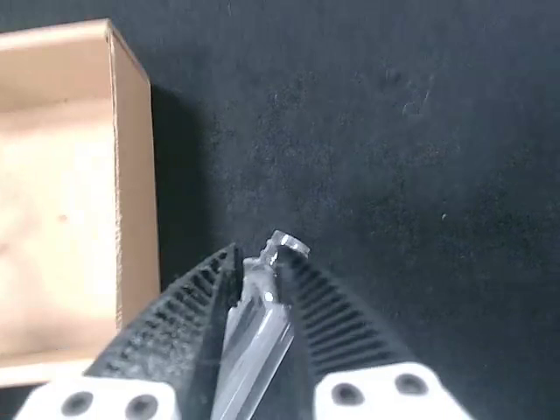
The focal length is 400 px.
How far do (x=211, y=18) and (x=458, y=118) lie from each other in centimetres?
15.1

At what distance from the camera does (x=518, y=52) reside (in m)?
0.21

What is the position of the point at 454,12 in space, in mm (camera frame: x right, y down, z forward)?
(100, -108, 222)

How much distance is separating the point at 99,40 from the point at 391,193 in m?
0.17

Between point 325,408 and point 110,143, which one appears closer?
point 325,408

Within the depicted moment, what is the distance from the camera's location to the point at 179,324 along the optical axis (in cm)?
9.7

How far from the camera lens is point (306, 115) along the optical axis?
218 mm

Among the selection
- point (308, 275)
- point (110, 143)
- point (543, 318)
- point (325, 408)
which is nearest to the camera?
point (325, 408)

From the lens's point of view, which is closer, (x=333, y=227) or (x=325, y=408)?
(x=325, y=408)

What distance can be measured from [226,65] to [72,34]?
79 millimetres

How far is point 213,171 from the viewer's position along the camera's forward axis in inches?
8.50

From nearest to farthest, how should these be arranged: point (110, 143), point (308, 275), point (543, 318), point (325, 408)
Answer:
point (325, 408)
point (308, 275)
point (543, 318)
point (110, 143)

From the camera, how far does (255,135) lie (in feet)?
0.71

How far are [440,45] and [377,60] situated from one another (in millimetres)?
35

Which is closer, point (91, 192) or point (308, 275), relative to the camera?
point (308, 275)

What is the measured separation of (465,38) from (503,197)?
90mm

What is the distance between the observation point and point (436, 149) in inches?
8.09

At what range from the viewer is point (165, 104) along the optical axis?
230mm

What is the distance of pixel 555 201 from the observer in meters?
0.19

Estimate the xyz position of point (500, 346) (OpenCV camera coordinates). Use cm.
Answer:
(10.3, 6.3, 18.1)

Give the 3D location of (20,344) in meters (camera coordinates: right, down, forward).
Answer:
(-0.135, 0.073, 0.213)

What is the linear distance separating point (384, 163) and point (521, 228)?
0.07m

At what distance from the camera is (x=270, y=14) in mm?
233
